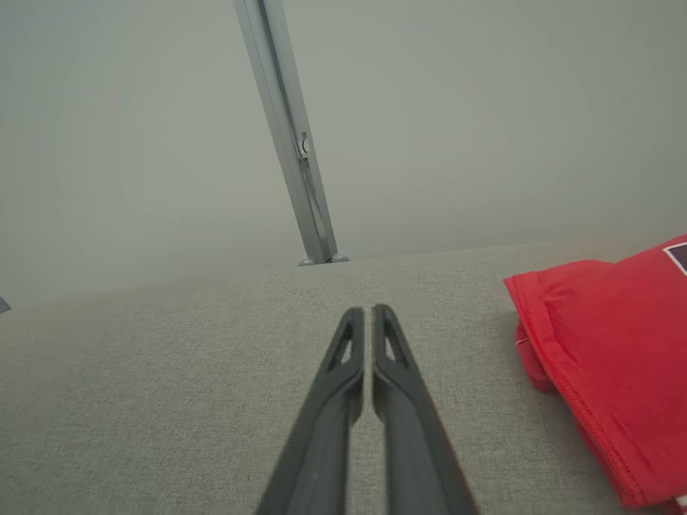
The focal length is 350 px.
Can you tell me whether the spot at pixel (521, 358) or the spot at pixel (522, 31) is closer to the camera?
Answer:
The spot at pixel (521, 358).
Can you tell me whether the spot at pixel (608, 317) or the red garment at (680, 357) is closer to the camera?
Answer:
The red garment at (680, 357).
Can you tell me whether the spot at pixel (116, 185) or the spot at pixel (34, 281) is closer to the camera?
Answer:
The spot at pixel (116, 185).
